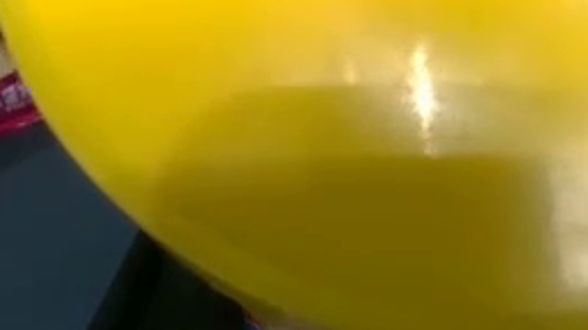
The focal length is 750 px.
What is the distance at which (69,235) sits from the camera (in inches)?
15.21

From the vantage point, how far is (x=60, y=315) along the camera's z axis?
0.354 metres

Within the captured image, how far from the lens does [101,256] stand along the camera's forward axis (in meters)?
0.373

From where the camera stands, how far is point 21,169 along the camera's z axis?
42.5cm

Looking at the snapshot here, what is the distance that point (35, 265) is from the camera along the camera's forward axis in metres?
0.378

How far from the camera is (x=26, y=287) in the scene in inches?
14.51
